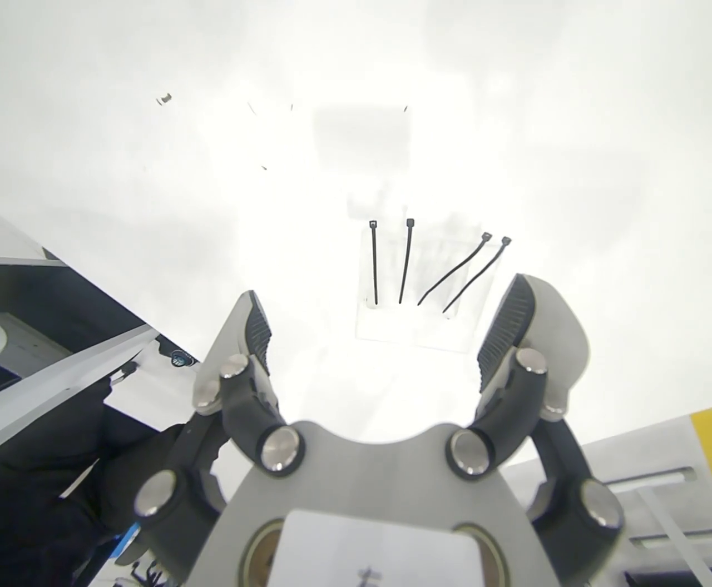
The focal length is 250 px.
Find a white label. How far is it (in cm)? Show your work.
Pixel: (322, 549)
Edges: (277, 548), (478, 548)
Apparent size = 478 - 277 = 201 px
Actual size ~ 3.4 cm
Depth = focal length * actual size / apparent size = 250 * 3.4 / 201 = 4.2 cm
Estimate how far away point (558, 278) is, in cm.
20.7
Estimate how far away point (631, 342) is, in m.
0.227
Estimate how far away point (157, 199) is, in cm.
20.6
